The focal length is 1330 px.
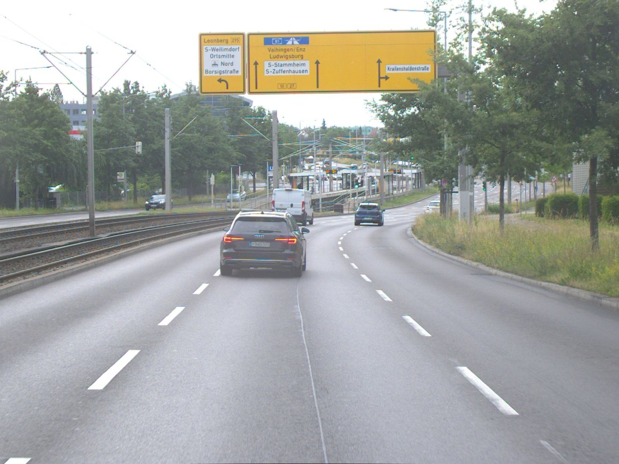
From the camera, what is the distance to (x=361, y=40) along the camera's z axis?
5569 centimetres

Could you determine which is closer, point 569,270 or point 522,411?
point 522,411

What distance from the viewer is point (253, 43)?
55945 millimetres

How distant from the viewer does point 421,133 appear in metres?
75.2

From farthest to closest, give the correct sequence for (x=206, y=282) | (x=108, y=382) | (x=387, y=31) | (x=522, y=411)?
1. (x=387, y=31)
2. (x=206, y=282)
3. (x=108, y=382)
4. (x=522, y=411)

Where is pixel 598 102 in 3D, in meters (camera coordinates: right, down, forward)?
(6.01, -2.67, 27.62)

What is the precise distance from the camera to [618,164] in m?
27.0

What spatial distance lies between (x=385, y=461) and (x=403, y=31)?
48.7 meters

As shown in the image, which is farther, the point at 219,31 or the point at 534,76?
the point at 219,31

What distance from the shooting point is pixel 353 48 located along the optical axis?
183 feet

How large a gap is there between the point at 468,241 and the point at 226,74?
17287 mm

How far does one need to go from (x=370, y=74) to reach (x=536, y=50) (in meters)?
28.3

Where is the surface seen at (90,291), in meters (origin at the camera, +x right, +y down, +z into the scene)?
(-3.75, 1.02, 22.71)

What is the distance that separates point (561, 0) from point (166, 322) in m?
13.0

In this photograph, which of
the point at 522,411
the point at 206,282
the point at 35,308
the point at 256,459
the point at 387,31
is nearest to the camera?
the point at 256,459

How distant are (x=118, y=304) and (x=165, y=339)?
17.1 ft

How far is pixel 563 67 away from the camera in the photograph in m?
27.0

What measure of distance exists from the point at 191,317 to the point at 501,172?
23.2m

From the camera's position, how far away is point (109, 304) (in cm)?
2010

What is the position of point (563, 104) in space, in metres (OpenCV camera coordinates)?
(5.64, -2.82, 29.49)

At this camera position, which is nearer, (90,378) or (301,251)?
(90,378)

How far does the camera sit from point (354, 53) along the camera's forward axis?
55746 millimetres

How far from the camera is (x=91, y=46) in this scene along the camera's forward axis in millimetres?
53050
